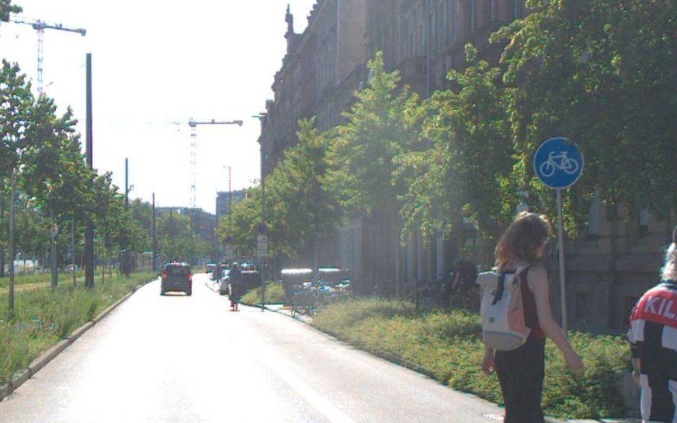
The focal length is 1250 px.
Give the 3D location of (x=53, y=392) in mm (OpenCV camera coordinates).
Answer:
(-3547, 2149, 15315)

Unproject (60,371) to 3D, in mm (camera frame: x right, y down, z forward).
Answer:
(-4112, 2265, 18228)

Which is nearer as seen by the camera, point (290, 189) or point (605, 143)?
point (605, 143)

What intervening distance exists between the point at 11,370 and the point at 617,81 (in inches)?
332

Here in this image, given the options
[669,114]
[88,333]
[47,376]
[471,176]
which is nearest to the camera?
[669,114]

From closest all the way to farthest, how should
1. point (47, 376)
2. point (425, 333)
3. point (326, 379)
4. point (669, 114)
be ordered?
point (669, 114) → point (47, 376) → point (326, 379) → point (425, 333)

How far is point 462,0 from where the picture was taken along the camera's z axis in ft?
155

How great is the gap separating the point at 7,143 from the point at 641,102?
14.3 metres

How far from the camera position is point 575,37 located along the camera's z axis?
18411 mm

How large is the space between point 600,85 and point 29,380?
27.3 ft

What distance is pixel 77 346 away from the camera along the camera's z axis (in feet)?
80.4

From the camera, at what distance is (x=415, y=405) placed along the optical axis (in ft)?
50.5

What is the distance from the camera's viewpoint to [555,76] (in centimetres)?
1684

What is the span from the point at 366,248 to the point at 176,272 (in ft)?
37.2

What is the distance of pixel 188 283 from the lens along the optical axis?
241 feet

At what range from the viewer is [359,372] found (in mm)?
20166

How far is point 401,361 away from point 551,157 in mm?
8297

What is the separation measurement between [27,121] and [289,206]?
3175cm

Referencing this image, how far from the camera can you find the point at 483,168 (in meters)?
25.9

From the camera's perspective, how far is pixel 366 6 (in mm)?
72007

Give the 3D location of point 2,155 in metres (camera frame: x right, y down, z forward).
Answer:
(-6.90, -1.12, 25.31)

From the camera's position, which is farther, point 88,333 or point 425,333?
point 88,333

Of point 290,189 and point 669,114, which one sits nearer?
point 669,114
